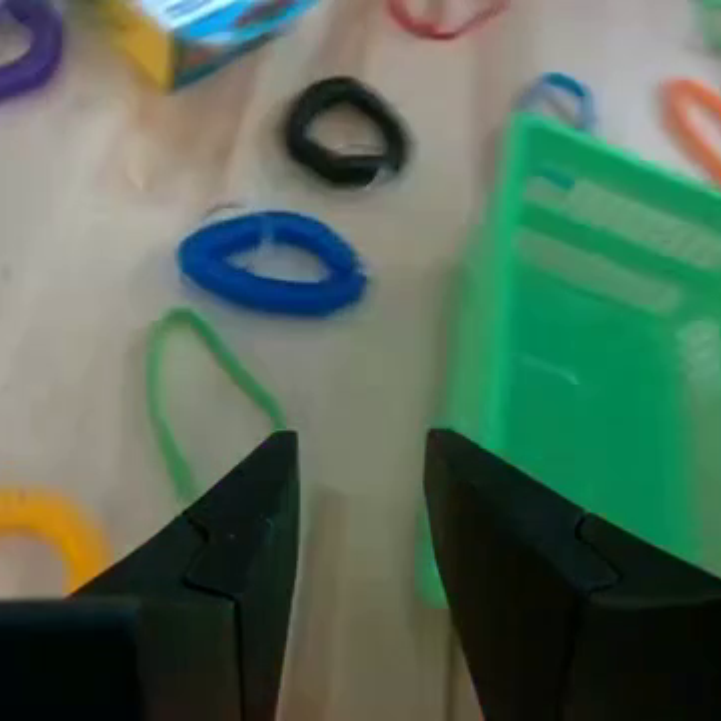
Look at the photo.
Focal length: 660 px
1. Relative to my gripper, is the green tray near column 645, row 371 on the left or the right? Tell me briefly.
My answer: right.
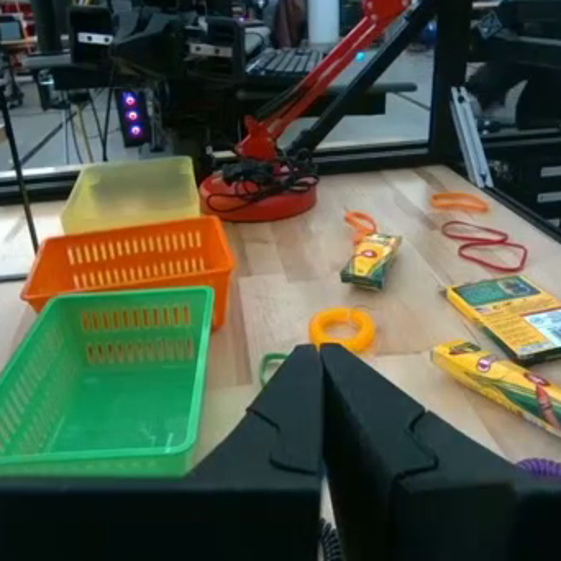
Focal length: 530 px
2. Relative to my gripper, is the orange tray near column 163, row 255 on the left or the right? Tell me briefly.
My answer: left.
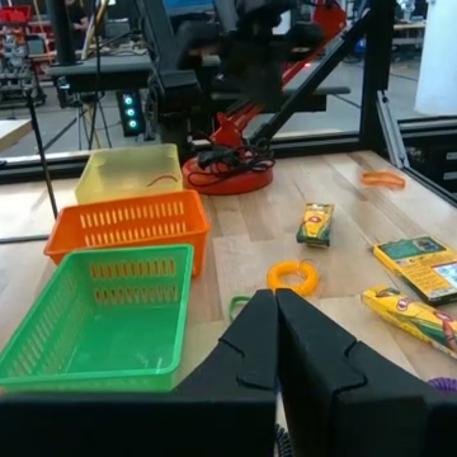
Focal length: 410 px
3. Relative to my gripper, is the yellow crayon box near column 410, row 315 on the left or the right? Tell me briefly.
My answer: right.
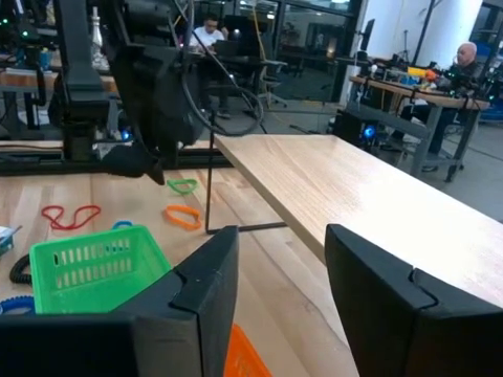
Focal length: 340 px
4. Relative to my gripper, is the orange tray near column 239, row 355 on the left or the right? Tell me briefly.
My answer: left.
